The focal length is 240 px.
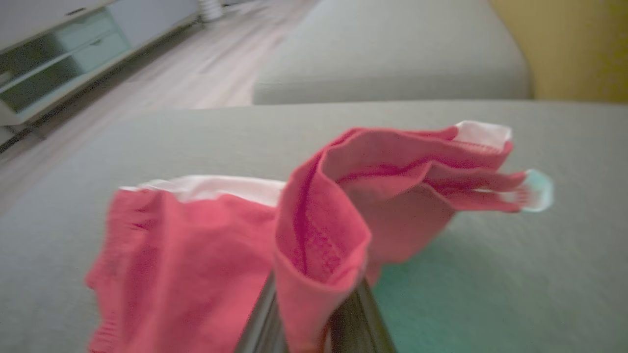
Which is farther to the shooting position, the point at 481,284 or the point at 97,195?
the point at 97,195

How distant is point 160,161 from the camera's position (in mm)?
311

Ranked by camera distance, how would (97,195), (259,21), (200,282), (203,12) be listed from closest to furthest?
(200,282)
(97,195)
(259,21)
(203,12)

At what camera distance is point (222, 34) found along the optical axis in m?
2.259

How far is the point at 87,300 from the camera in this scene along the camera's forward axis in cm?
19.6

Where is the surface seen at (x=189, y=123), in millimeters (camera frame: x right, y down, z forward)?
(-199, -116, 382)

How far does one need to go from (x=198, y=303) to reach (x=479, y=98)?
0.499 metres

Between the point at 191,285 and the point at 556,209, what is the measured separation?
0.793 feet

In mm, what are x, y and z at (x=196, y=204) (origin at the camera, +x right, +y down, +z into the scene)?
(-84, 6, 172)

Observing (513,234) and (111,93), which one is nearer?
(513,234)

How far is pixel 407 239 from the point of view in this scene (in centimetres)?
13.8

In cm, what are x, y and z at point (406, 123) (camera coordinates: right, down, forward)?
(10.1, -7.9, 26.4)

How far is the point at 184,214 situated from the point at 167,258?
35 mm

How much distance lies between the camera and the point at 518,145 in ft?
0.694

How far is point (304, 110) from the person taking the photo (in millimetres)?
335

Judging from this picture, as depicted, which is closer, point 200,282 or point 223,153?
point 200,282

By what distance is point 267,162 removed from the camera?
0.857 ft

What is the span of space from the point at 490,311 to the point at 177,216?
0.640 feet

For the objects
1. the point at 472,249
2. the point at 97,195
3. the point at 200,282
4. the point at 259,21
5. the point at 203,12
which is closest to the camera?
the point at 200,282

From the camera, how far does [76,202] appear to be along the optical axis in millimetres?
292

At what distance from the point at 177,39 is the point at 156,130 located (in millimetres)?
2810

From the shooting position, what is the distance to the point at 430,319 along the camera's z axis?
137 mm

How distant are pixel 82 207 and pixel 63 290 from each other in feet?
0.378
